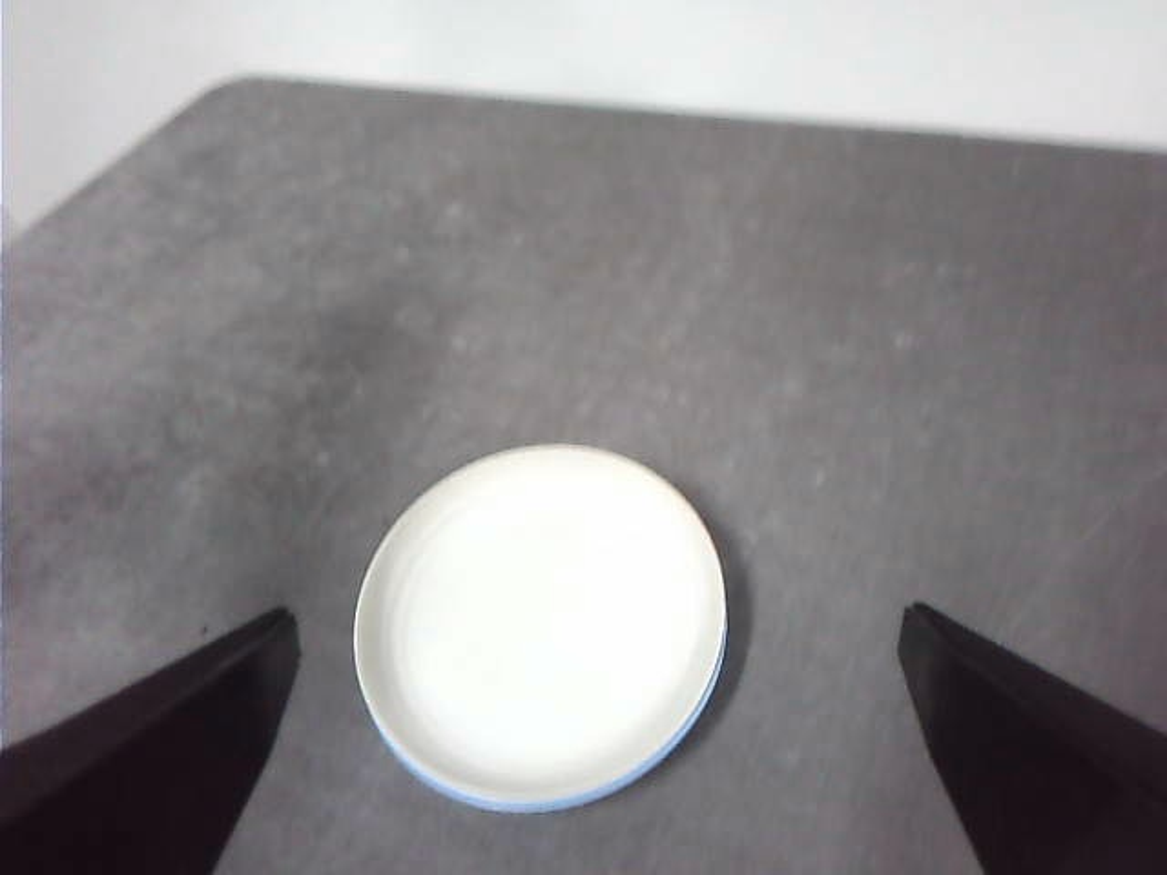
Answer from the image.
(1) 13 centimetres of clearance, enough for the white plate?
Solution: Nope.
